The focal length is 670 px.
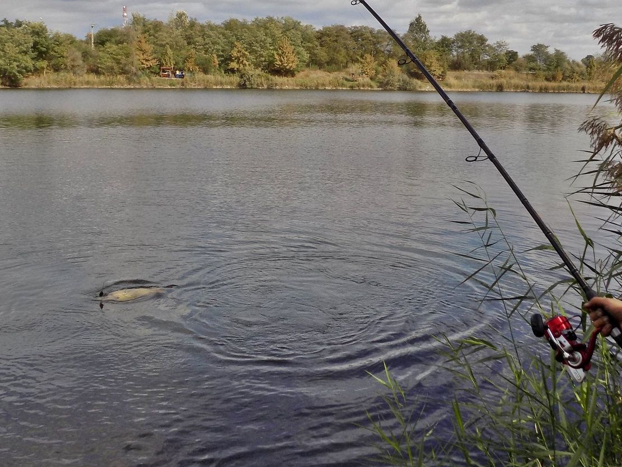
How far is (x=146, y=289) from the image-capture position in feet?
25.6

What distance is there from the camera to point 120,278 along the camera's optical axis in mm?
8228

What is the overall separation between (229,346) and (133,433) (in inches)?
62.1

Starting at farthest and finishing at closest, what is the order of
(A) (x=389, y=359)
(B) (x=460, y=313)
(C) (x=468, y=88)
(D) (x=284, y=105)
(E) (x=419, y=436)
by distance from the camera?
1. (C) (x=468, y=88)
2. (D) (x=284, y=105)
3. (B) (x=460, y=313)
4. (A) (x=389, y=359)
5. (E) (x=419, y=436)

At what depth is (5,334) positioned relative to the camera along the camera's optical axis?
21.4 ft

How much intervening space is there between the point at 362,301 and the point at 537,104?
44.3 meters

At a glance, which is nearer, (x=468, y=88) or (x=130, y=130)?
(x=130, y=130)

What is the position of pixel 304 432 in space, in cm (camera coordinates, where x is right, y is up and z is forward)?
(-5, -148, 503)

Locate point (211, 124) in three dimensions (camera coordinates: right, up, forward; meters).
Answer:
(-4.30, 4.72, 28.77)

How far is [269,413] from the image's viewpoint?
5.28 metres

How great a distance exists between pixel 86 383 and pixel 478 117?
29454 millimetres

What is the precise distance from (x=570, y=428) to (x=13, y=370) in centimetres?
458

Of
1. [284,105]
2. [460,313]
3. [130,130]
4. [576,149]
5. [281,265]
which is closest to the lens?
[460,313]

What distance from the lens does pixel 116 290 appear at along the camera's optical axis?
7747 millimetres

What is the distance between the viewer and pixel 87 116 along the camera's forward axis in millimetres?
32279

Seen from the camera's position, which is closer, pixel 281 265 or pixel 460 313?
pixel 460 313

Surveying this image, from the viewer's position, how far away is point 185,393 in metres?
5.54

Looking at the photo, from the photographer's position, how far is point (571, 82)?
2703 inches

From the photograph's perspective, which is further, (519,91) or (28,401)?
(519,91)

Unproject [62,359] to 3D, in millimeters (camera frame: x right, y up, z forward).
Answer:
(-2252, -1140, 6076)

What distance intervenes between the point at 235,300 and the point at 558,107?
41115mm

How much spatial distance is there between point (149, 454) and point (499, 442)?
242 centimetres

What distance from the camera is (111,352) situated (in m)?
6.27
